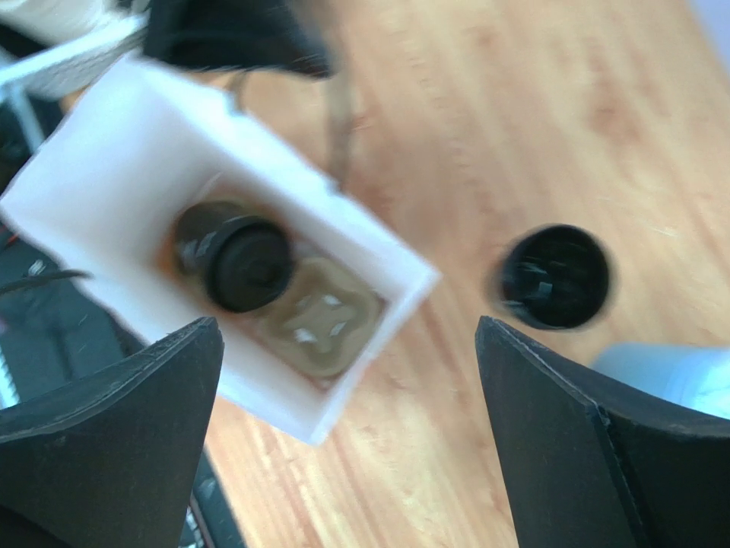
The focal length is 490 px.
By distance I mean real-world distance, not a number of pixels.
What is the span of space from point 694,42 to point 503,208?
0.996ft

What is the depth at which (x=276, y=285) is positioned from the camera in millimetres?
445

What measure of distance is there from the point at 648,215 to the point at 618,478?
1.834ft

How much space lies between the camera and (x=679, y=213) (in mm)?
550

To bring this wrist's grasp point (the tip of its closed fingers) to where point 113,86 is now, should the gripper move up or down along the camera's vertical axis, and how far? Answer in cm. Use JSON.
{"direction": "up", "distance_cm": 12.6}

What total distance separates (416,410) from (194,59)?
1.331 feet

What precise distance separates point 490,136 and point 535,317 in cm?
22.4

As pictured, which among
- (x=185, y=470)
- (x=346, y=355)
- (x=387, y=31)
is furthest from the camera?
(x=387, y=31)

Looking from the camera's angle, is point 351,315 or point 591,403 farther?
point 351,315

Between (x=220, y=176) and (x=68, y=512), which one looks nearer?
(x=68, y=512)

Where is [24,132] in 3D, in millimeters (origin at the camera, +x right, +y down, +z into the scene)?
(-370, -154, 516)

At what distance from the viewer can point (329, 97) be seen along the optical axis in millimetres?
546

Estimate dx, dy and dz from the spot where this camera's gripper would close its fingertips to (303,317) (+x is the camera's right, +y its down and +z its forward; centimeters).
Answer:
(-5.8, 2.8, 35.2)

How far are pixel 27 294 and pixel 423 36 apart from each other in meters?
0.515

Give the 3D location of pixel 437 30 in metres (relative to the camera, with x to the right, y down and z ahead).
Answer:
(0.083, -0.280, 0.561)

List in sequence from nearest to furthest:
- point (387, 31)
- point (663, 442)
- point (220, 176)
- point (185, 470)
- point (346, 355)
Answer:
point (663, 442), point (185, 470), point (220, 176), point (346, 355), point (387, 31)

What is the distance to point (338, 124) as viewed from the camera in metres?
0.543

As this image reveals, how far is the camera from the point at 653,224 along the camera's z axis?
547mm

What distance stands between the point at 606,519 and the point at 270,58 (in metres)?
0.214

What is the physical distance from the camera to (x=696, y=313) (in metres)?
0.539

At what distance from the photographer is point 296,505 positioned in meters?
0.497

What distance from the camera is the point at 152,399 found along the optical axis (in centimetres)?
9.7

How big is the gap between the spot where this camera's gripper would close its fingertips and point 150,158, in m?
0.274

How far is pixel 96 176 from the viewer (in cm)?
31.5

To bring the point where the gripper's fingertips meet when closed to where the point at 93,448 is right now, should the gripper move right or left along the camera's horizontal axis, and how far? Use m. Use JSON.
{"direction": "left", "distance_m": 0.037}

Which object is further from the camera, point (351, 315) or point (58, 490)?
point (351, 315)

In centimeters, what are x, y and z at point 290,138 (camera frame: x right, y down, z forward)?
(-8.2, -14.9, 53.8)
